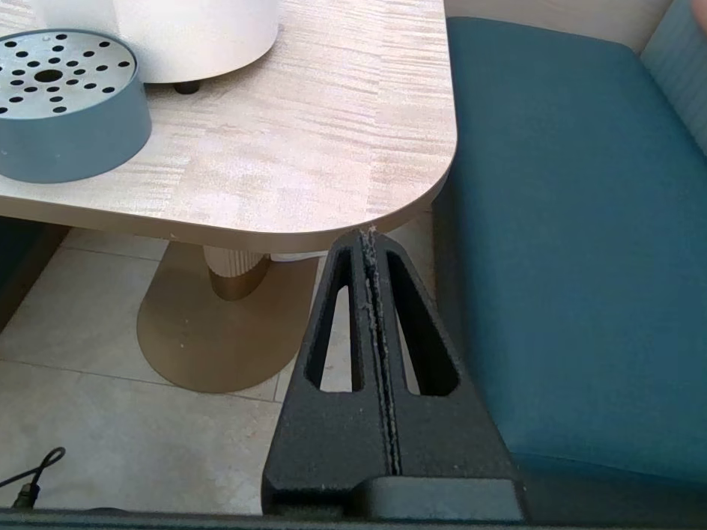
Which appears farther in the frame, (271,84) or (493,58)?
(493,58)

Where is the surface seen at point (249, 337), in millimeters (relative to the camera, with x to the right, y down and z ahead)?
(-241, 164, 1100)

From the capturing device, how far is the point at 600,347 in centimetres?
67.0

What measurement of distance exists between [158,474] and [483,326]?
2.194 feet

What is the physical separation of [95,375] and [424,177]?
932 millimetres

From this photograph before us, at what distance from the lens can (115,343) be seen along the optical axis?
1.058 meters

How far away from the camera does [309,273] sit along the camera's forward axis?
4.079 ft

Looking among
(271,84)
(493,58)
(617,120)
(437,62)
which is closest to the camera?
(271,84)

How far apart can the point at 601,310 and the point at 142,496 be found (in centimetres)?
84.1

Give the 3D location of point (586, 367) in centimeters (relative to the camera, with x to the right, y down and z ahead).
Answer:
(29.6, 13.1, 64.7)

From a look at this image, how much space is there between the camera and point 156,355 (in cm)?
104.0

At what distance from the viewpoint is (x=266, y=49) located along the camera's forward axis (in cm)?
43.2

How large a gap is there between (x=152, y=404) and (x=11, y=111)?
2.704ft

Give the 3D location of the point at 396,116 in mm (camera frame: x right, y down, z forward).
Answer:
(35, -127, 420)

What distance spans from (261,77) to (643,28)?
1303 mm

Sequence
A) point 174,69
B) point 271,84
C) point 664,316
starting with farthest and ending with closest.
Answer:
point 664,316 → point 271,84 → point 174,69

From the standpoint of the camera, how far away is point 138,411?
97.1cm

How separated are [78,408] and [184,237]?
843 mm

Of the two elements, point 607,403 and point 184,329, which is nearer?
point 607,403

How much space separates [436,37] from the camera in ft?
1.744

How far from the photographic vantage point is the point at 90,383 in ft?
3.260

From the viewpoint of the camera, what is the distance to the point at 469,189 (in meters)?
0.885

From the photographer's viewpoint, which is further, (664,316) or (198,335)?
(198,335)
